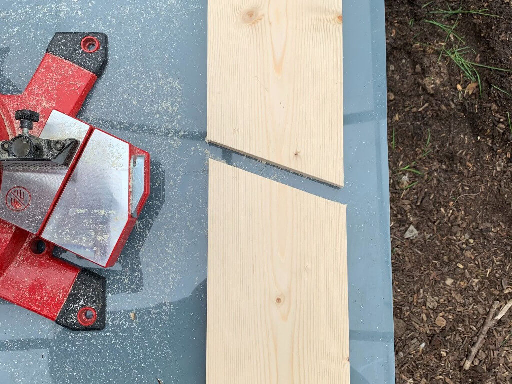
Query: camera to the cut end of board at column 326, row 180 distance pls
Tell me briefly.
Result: Looks like 750 mm.
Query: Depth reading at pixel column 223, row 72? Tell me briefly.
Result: 748 mm or so.
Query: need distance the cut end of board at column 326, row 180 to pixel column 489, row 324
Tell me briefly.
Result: About 501 mm.
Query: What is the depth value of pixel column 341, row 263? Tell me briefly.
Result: Looks like 737 mm.
